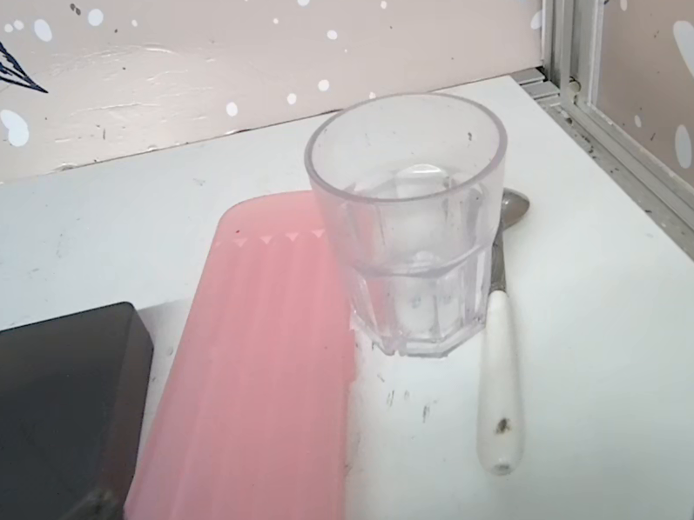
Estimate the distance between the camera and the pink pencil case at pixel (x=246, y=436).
26.0 cm.

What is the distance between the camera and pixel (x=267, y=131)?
46.2 cm.

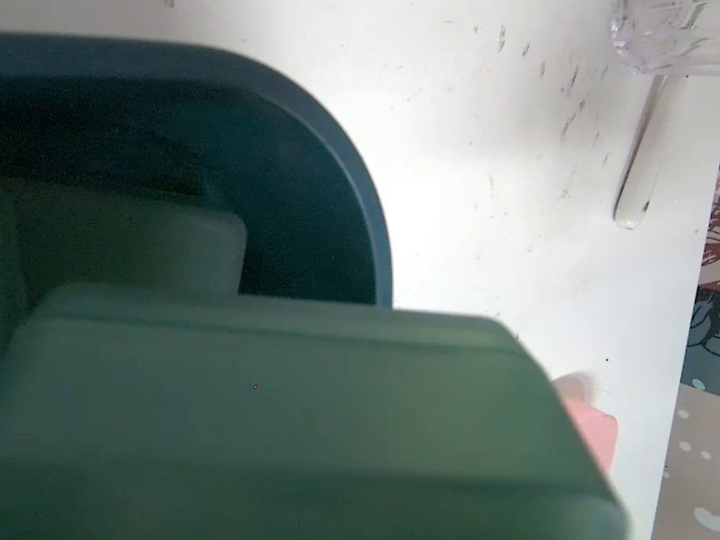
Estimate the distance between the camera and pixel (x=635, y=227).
33.3 cm.

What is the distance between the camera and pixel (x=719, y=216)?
51.2 cm.

